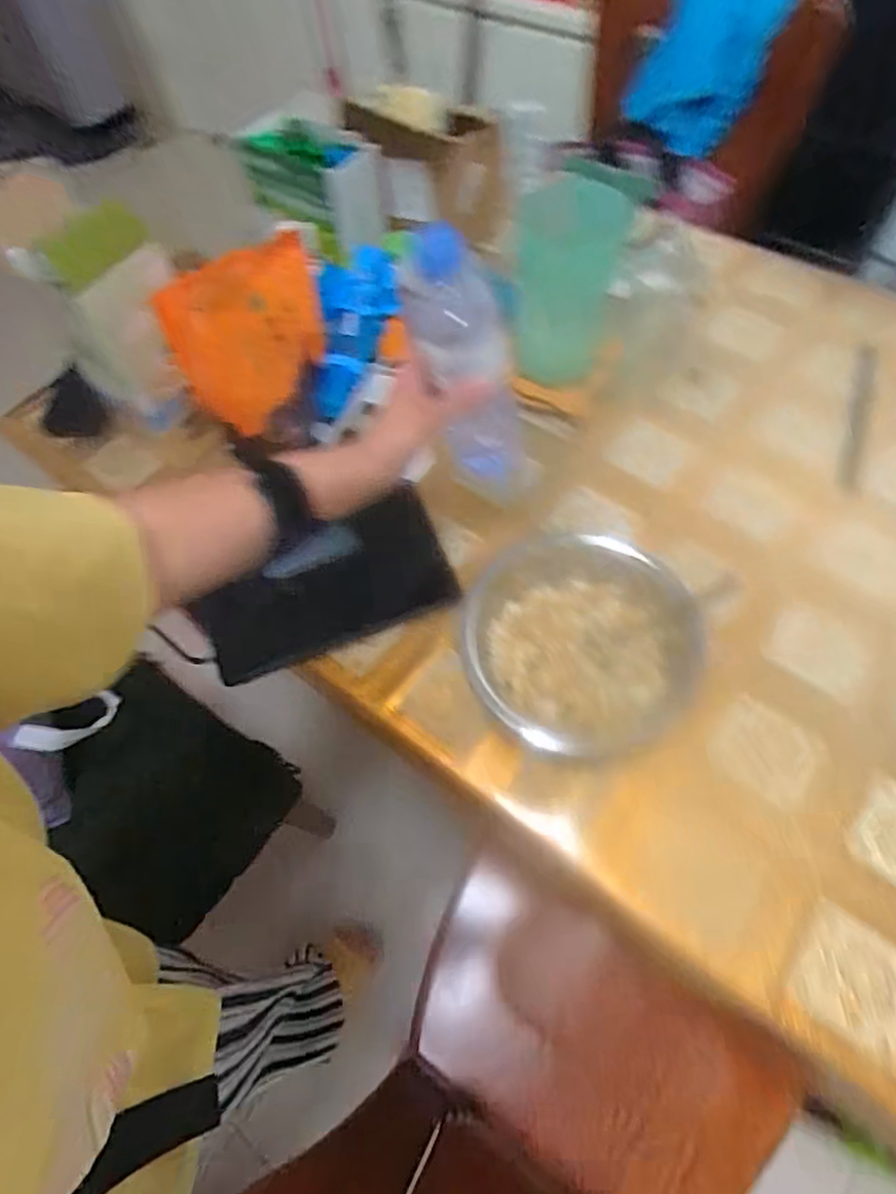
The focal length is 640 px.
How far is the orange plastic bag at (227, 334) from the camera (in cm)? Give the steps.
Edge pixels: (192, 269), (262, 435)
Real span ≈ 18.1 cm
Apparent span = √((262 − 192)² + (435 − 269)²) = 180 px
Depth = focal length × real span ÷ apparent span = 640 × 18.1 ÷ 180 = 64.4 cm
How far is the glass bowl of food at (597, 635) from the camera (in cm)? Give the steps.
Edge pixels: (461, 647), (704, 647)
Real span ≈ 22.1 cm
Apparent span = 704 − 461 = 243 px
Depth = focal length × real span ÷ apparent span = 640 × 22.1 ÷ 243 = 58.2 cm
